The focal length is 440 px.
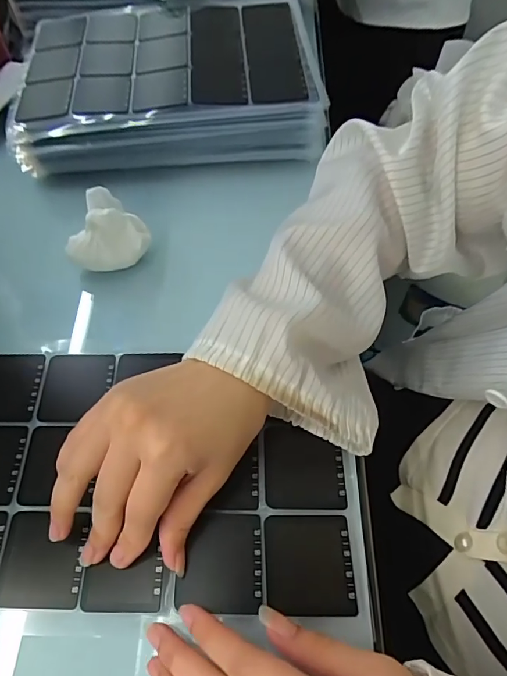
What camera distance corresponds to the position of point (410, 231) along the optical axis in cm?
32.7

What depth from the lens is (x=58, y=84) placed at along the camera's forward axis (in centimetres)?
44.8

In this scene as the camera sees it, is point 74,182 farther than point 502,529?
Yes

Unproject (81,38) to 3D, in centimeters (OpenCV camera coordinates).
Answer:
(-17.9, -29.3, 49.3)

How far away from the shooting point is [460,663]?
30.5 centimetres

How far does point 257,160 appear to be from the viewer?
1.462ft

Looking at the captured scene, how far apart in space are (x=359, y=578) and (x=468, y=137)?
27.1 centimetres

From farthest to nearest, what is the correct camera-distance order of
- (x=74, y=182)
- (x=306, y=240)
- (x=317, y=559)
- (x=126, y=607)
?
1. (x=74, y=182)
2. (x=306, y=240)
3. (x=317, y=559)
4. (x=126, y=607)

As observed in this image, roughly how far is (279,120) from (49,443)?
1.085ft

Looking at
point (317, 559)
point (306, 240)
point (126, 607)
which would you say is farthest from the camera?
point (306, 240)

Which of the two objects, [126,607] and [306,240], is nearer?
[126,607]

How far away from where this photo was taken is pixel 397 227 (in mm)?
328

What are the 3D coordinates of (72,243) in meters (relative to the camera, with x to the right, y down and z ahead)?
(-0.147, -0.071, 0.359)

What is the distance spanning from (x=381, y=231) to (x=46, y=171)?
1.044ft

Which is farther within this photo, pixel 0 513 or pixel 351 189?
pixel 351 189

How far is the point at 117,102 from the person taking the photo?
18.69 inches

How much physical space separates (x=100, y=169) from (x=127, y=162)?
0.028m

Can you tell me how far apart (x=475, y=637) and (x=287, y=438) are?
0.670 feet

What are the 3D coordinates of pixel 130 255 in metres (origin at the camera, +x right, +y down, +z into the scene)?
(-0.102, -0.062, 0.364)

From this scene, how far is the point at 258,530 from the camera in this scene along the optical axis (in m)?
0.249

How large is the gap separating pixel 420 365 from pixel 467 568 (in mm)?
185

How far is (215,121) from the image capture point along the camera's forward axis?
1.370 ft

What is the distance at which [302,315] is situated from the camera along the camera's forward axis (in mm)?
251
